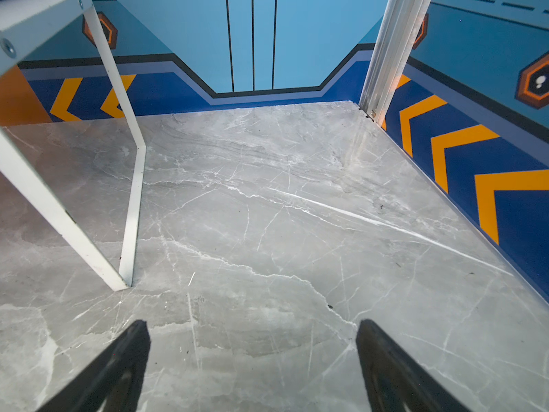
Question: How far into the scene is the shelf near (24, 171), counting from the camera (m)? Tell me briefly.
Answer: Looks like 0.097 metres.

Question: Tell me if the surface at (332, 143) is beyond 0.18 metres from the camera. Return a boolean.
Answer: true

Question: Depth of the surface at (89, 215) from the viewer (m)? Tell me briefly.
Answer: 0.231 metres.

Question: Tell me the distance from the viewpoint to the surface at (19, 339). Answer in m. Tell me briefly.
Answer: It's about 0.156 metres away.

Question: Could you tell me how far apart the surface at (332, 143) and the shelf near (24, 171) really are (m)? Tell me briefly.
Answer: approx 0.322 metres

Question: What's the depth to the surface at (85, 95) (m)? Tell me briefly.
Answer: It's about 0.359 metres away.

